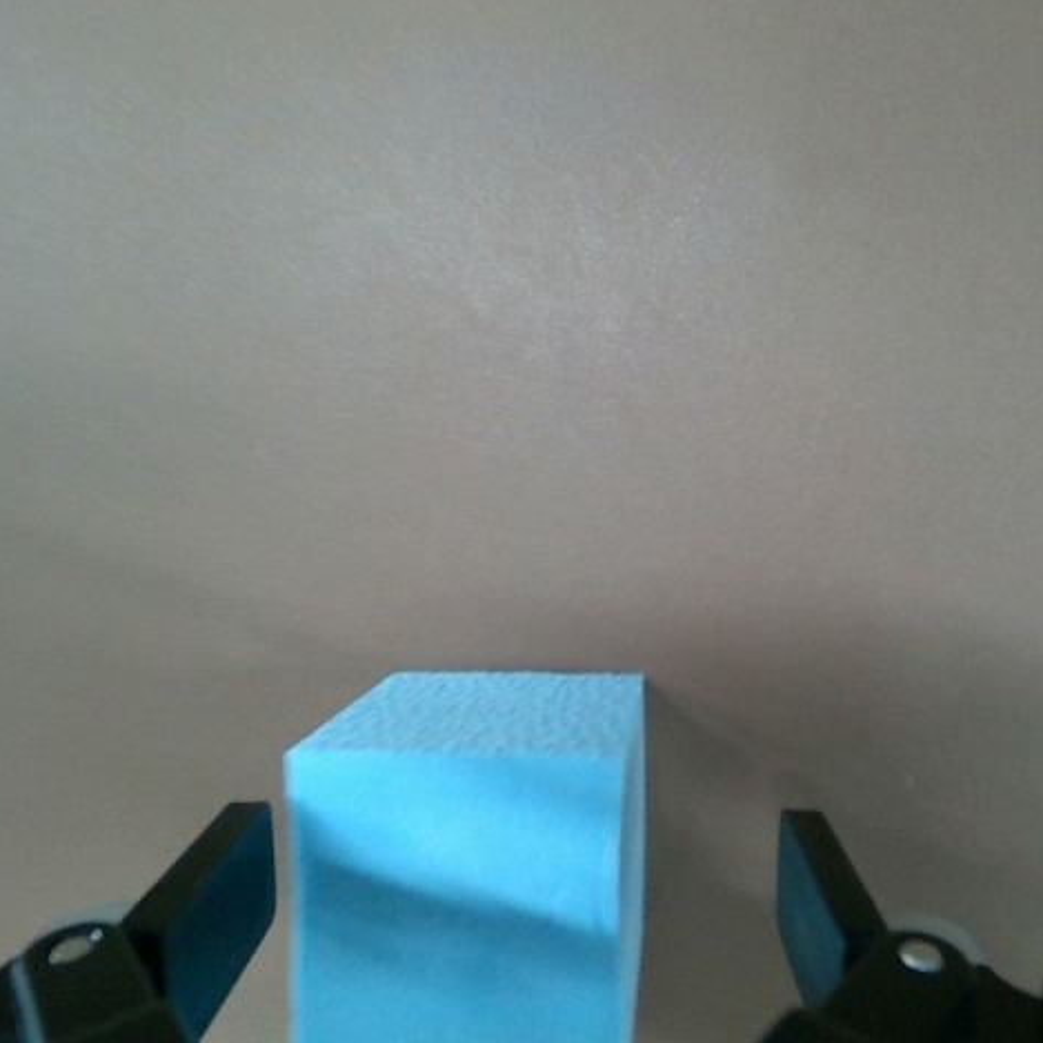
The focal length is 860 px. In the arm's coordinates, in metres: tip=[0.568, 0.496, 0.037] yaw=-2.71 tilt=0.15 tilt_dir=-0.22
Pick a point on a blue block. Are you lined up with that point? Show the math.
Blue block: pixel (468, 803)
Going straight down, the gripper lands at: (533, 826)
Offset right in the picture ~ -0.005 m
Offset up in the picture ~ 0.016 m
Picture right, in the arm's axes = (cos(yaw), sin(yaw)) = (cos(-2.71), sin(-2.71)) = (-0.908, -0.418)
Picture up, in the arm's axes = (-sin(yaw), cos(yaw)) = (0.418, -0.908)
Move = offset right * picture right + offset up * picture up = -0.005 * (-0.908, -0.418) + 0.016 * (0.418, -0.908) = (0.011, -0.012) m
Goal = tip + move = (0.568, 0.496) + (0.011, -0.012) = (0.579, 0.484) m
Length of the move = sqrt(0.011**2 + (-0.012)**2) = 0.016 m
Lined up (within 0.02 m)? 0.016 < 0.02, so yes
